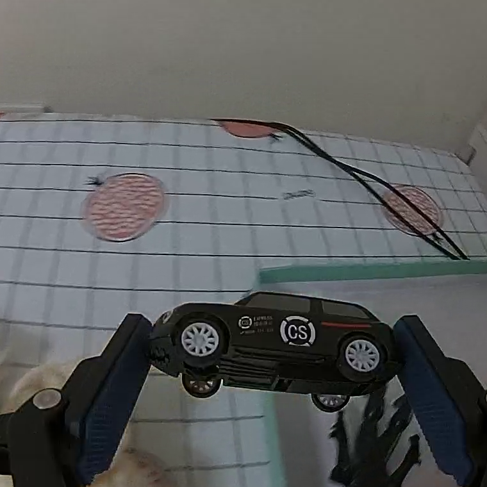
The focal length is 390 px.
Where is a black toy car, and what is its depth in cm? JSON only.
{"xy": [322, 348], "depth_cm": 9.6}
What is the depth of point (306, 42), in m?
0.41
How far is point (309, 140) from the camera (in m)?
0.38
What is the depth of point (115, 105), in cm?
43.0
